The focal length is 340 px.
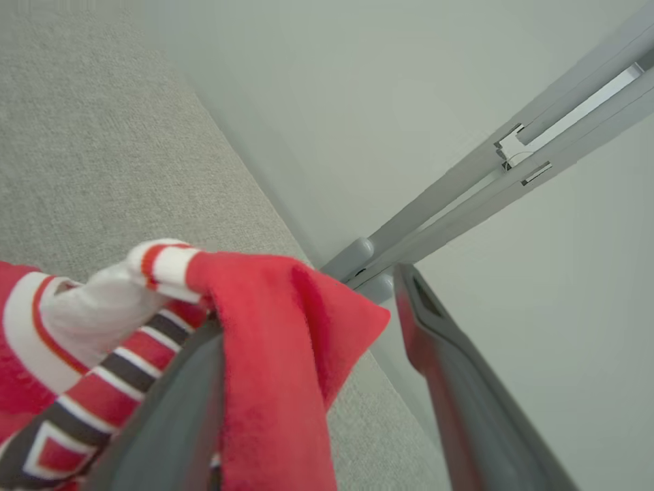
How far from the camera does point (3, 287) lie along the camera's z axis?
0.405 feet

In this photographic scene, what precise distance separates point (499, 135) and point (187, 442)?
1.461 feet

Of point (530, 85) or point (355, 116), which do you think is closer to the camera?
point (530, 85)

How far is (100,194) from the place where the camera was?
19.5 centimetres

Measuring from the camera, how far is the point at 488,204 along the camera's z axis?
426 millimetres

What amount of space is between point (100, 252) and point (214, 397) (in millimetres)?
146

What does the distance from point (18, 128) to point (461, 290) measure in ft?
1.60

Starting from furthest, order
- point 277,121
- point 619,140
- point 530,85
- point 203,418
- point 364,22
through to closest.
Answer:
point 277,121 → point 364,22 → point 530,85 → point 619,140 → point 203,418

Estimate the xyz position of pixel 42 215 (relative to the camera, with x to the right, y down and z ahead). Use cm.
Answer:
(-14.9, -1.5, 16.8)

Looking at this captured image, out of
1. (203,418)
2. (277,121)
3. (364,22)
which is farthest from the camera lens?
(277,121)

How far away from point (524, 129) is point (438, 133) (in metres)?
0.10

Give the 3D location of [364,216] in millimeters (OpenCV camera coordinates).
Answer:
(60, -46, 540)

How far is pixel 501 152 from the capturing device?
1.330 feet

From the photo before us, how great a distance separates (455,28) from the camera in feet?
1.30

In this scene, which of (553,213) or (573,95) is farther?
(553,213)

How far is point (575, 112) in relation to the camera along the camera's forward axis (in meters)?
0.35

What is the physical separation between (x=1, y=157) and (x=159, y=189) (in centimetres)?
8.4

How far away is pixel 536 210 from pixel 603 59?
16.2 cm

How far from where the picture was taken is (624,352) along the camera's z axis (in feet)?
1.28

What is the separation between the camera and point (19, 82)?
0.20 m

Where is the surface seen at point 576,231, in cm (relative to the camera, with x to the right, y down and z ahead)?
(28.1, -1.6, 38.4)

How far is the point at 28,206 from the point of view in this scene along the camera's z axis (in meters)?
0.17

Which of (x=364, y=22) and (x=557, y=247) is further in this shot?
(x=364, y=22)
